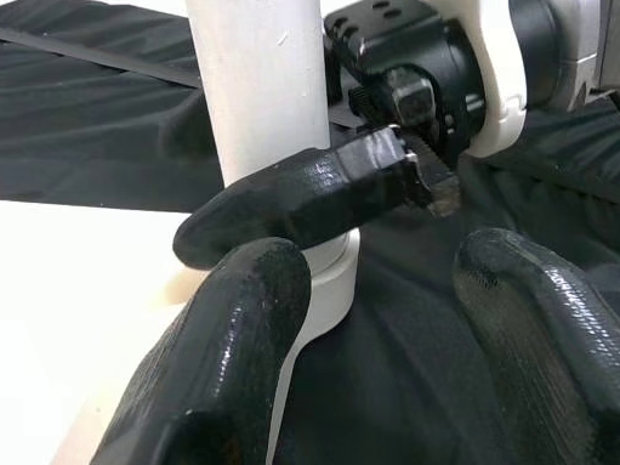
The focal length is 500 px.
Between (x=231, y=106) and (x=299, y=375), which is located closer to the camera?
(x=231, y=106)

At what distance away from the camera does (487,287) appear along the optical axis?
3.24 inches

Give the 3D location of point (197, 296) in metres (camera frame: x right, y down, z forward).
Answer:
(-0.017, 0.010, 0.077)

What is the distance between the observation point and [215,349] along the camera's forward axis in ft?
0.21

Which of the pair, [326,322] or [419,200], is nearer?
[419,200]

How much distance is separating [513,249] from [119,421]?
0.204 feet

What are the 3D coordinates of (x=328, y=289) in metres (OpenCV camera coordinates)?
(0.007, 0.020, 0.175)

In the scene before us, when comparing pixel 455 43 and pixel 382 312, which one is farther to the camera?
pixel 382 312

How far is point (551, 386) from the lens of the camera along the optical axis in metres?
0.06

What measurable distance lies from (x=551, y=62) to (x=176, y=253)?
0.443 feet

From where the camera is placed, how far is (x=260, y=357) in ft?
0.22

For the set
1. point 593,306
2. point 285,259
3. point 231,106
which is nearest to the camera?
point 593,306

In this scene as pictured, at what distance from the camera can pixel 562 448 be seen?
0.06m

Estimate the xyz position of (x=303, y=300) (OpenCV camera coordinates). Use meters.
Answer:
(-0.001, 0.014, 0.105)

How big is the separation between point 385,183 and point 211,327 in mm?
75

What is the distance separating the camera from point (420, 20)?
0.14 meters

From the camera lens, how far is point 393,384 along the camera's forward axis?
0.18 meters

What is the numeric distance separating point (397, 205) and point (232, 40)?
2.37 inches

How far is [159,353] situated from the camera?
67 mm

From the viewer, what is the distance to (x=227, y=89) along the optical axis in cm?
13.1

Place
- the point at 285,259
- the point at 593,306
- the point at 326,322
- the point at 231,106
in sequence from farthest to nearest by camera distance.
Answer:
1. the point at 326,322
2. the point at 231,106
3. the point at 285,259
4. the point at 593,306

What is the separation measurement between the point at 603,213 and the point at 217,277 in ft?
0.82
